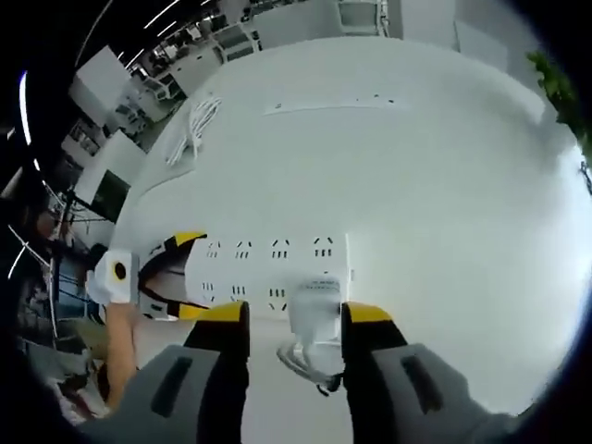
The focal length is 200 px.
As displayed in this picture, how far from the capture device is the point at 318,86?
0.369 m

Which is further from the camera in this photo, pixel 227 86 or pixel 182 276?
pixel 227 86

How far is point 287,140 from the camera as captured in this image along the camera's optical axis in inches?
12.22

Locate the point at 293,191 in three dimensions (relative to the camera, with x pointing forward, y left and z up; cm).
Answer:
(26.3, 0.2, 4.0)

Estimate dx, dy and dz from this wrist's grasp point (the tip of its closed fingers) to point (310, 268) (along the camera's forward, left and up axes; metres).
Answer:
(0.060, -0.003, 0.008)

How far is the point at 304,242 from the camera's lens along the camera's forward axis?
0.202 metres

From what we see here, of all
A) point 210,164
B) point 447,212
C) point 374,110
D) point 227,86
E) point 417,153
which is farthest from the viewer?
point 227,86

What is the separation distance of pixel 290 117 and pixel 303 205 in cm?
20.1

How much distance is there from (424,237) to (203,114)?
20.43 inches

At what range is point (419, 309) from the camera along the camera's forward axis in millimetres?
161

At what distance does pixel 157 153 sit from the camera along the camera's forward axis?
47.0 cm

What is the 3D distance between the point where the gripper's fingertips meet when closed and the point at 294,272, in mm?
64

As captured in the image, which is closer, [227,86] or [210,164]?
[210,164]

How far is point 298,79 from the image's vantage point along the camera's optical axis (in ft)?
1.346

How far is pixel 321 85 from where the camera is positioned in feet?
1.210

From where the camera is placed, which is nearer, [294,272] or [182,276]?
[294,272]

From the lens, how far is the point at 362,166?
250mm

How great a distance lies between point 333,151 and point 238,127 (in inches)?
8.93

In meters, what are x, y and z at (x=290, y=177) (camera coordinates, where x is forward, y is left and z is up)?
(0.274, 0.006, 0.061)

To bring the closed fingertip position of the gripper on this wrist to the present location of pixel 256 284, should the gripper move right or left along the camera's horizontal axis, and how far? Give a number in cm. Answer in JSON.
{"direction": "left", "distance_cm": 5.3}

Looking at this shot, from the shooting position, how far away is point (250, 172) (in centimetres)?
30.1

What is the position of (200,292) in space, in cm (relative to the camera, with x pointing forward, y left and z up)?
(21.8, 12.2, -9.3)

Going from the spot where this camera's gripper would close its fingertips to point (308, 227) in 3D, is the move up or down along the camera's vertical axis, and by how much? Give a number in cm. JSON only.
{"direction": "up", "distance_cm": 4.7}

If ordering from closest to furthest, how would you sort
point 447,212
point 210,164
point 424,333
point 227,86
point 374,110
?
point 424,333 → point 447,212 → point 374,110 → point 210,164 → point 227,86

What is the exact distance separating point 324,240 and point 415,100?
1.146ft

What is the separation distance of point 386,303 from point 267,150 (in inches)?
11.19

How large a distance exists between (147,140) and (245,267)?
3.554m
